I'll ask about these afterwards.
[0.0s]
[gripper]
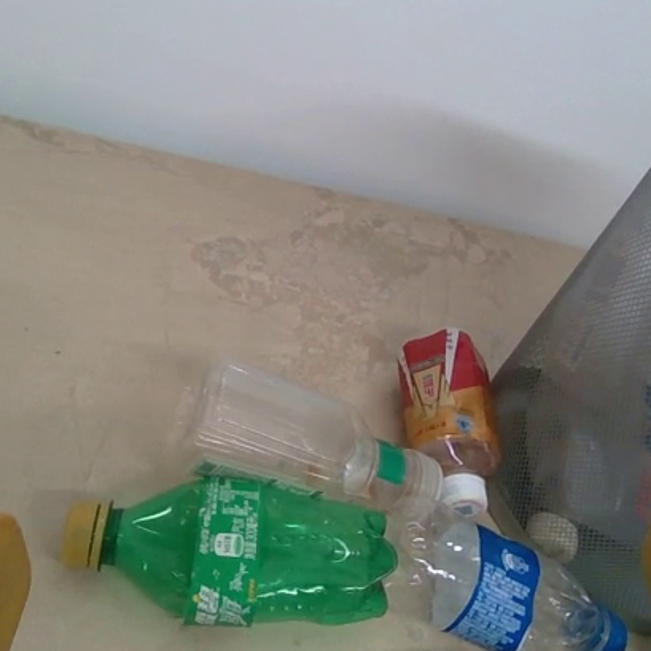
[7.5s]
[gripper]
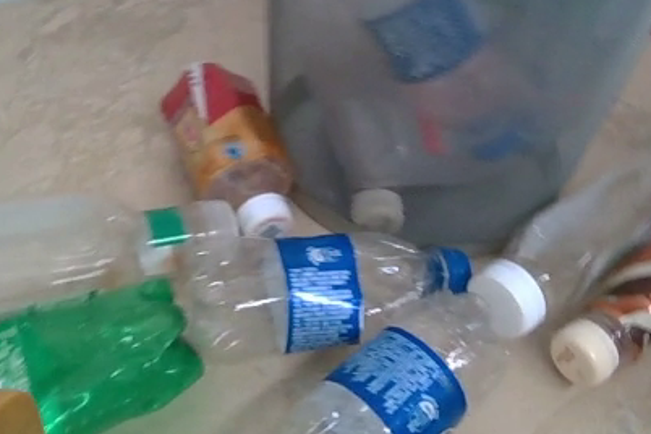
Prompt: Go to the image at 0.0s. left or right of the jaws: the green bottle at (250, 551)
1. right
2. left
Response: 2

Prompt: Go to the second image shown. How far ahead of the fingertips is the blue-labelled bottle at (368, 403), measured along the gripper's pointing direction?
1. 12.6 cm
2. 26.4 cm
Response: 1

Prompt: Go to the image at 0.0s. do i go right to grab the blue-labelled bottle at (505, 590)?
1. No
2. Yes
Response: 2

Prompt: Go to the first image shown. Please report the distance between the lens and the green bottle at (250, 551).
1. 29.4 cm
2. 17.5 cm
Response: 1

